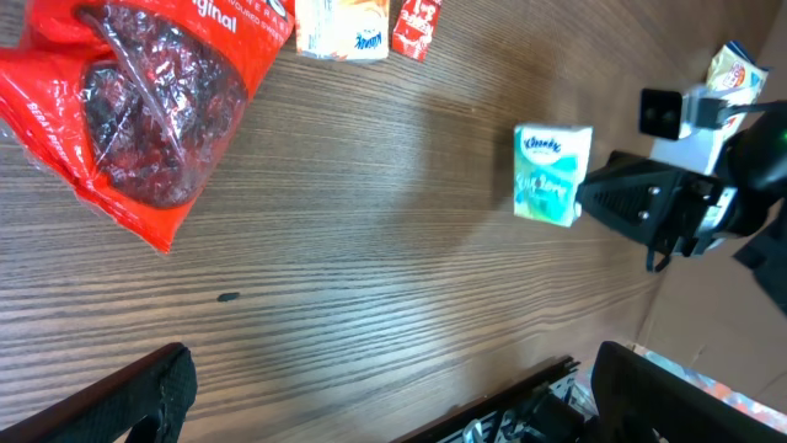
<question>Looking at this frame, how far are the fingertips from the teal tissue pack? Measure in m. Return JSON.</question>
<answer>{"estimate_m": 0.262}</answer>
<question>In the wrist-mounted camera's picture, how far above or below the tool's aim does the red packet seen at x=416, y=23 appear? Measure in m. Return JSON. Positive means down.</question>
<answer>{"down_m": -0.075}</answer>
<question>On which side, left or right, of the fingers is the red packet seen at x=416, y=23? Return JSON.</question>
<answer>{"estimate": "right"}</answer>
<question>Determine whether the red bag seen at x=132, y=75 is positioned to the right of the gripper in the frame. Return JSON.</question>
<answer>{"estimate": false}</answer>
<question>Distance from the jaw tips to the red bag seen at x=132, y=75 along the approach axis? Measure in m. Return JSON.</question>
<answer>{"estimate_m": 0.075}</answer>
